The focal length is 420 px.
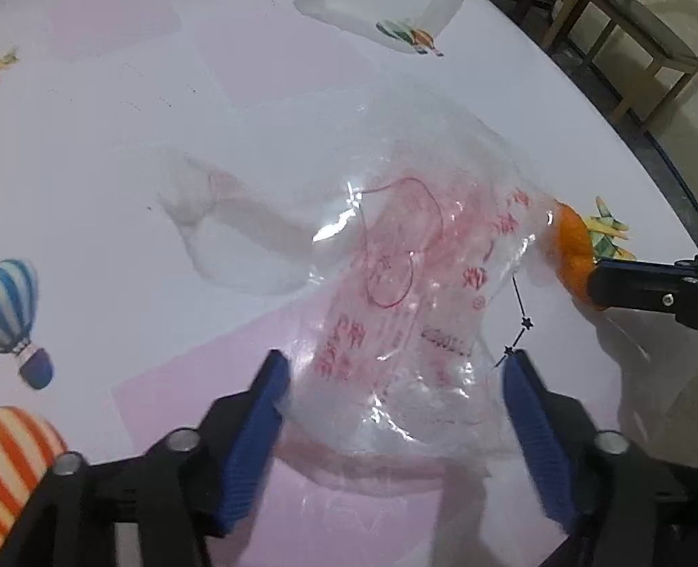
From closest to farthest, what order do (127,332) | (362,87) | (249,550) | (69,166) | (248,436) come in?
(248,436) < (249,550) < (127,332) < (69,166) < (362,87)

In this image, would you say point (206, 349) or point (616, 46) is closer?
point (206, 349)

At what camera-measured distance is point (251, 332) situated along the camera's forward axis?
144mm

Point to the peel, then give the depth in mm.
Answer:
(571, 242), 176 mm

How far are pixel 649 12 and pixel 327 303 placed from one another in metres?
1.466

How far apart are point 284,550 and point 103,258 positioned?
0.123 meters

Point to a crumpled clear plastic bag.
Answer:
(398, 316)

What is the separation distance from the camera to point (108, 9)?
0.729 feet

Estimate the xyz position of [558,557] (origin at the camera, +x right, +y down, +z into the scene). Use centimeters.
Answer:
(7.8, 11.0, 12.3)

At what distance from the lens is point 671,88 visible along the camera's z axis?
38.00 inches

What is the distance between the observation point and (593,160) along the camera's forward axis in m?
0.242

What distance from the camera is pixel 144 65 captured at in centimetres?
19.8

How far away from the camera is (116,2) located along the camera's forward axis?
0.745 feet

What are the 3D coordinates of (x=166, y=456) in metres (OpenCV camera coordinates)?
(-0.037, 0.034, 0.073)

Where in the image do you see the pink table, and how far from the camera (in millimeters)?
(84, 153), 163 millimeters

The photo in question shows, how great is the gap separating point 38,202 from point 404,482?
0.187m

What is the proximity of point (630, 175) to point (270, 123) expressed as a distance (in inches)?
9.90

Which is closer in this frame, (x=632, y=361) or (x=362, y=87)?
(x=632, y=361)

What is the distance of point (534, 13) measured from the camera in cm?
143.0

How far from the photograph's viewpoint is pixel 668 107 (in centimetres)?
106.9
